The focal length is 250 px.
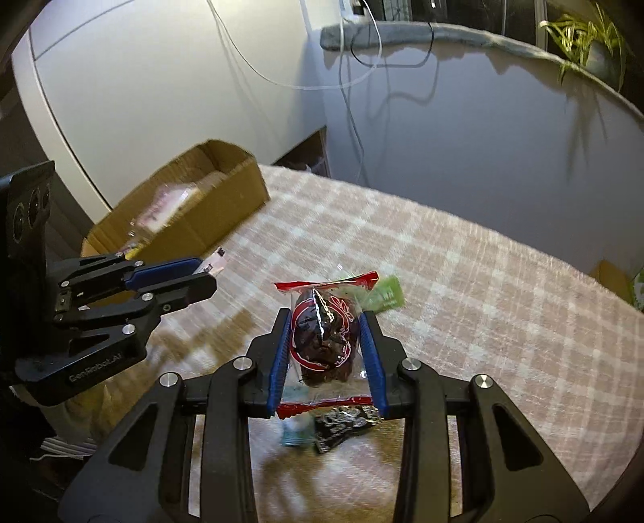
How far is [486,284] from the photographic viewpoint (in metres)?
0.182

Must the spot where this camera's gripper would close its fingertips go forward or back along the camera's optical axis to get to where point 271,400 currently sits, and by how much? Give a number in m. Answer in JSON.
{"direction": "back", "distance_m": 0.064}

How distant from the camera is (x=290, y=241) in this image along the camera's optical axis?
25.0 centimetres

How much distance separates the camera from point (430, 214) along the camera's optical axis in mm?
244

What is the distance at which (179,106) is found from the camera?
13.67 inches

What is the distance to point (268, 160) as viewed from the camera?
0.602m

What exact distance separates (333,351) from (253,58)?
1.956ft

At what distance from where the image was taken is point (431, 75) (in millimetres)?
423

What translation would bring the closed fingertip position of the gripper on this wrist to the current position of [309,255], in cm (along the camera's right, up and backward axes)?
(-1.5, 3.6, -10.7)

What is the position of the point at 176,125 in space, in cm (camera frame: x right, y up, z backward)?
(-27.9, 24.3, -36.3)

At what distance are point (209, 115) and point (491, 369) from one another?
1.909ft

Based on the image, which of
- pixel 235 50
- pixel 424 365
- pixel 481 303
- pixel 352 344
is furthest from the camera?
pixel 235 50

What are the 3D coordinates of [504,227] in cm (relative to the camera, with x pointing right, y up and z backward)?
(51.8, 7.8, -57.4)

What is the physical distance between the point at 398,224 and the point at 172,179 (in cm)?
34.1

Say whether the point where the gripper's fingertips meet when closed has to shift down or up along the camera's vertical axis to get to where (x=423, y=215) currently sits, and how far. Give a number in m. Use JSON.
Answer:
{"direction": "up", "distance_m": 0.078}

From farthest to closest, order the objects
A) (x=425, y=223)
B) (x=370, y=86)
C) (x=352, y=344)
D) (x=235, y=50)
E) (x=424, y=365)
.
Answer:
(x=370, y=86) > (x=235, y=50) > (x=425, y=223) > (x=352, y=344) > (x=424, y=365)

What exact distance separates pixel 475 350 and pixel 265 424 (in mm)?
165

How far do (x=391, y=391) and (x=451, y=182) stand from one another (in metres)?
0.676

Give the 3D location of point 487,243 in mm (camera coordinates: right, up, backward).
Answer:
(161, 11, -208)

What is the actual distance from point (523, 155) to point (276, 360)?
0.645 m

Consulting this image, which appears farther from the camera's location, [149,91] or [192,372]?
[149,91]

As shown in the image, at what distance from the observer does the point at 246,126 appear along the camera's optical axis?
499mm

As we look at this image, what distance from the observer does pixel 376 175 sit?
2.511 feet

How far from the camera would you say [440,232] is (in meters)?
0.226

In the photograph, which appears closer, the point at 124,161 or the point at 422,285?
the point at 422,285

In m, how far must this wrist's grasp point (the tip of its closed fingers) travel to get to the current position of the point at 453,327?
0.109

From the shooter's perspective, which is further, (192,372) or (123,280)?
(192,372)
